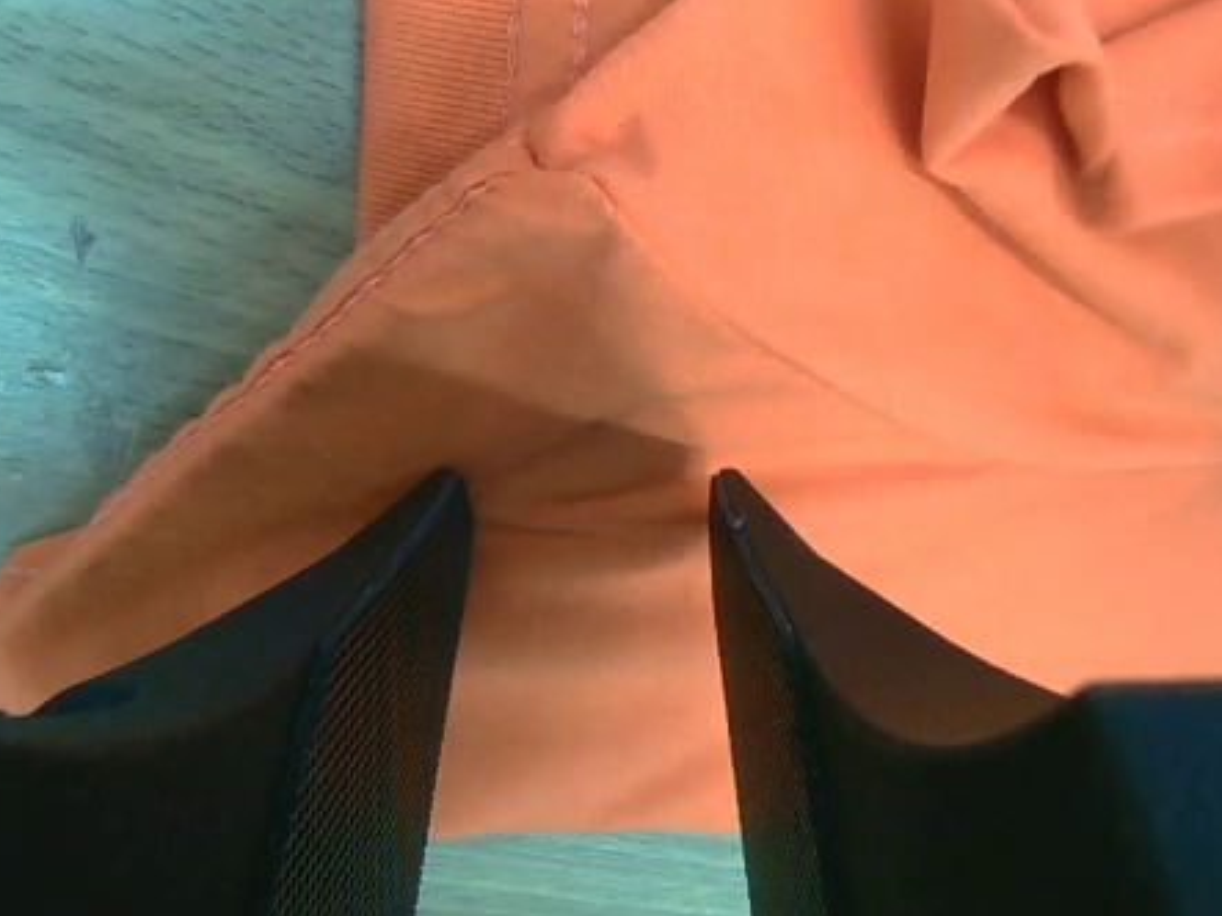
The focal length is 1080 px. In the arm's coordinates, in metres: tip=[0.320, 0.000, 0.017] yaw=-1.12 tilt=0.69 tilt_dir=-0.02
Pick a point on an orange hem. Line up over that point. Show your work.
Orange hem: at (376, 271)
Spot straight below the gripper: (570, 466)
Gap right in the image ~ -0.025 m
Gap up in the image ~ 0.031 m
Image right, in the arm's axes = (cos(yaw), sin(yaw)) = (cos(-1.12), sin(-1.12)) = (0.436, -0.900)
Image up, in the arm's axes = (-sin(yaw), cos(yaw)) = (0.900, 0.436)
Move = gap right * image right + gap up * image up = -0.025 * (0.436, -0.900) + 0.031 * (0.900, 0.436) = (0.017, 0.036) m
Target = tip + move = (0.320, 0.000) + (0.017, 0.036) = (0.337, 0.036) m
Distance to move = sqrt(0.017**2 + 0.036**2) = 0.040 m
Lined up already (within 0.02 m)? 0.040 >= 0.02, so no
